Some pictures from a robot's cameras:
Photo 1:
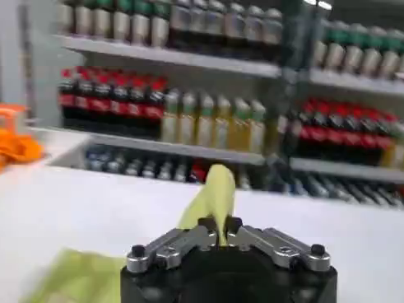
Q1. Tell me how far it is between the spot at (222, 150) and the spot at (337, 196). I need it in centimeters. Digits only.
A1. 55.6

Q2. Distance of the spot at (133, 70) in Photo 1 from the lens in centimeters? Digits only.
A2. 134.2

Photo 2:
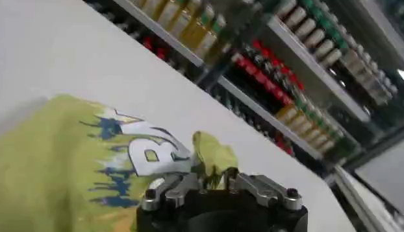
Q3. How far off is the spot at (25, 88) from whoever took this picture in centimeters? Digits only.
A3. 22.9

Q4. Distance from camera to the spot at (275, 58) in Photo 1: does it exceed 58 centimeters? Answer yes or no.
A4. Yes

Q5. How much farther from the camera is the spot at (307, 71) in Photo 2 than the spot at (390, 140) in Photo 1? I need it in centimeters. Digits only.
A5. 27.8

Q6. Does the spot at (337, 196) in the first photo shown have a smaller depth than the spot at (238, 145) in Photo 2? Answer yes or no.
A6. No

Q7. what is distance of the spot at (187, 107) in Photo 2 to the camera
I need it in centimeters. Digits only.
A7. 45.6

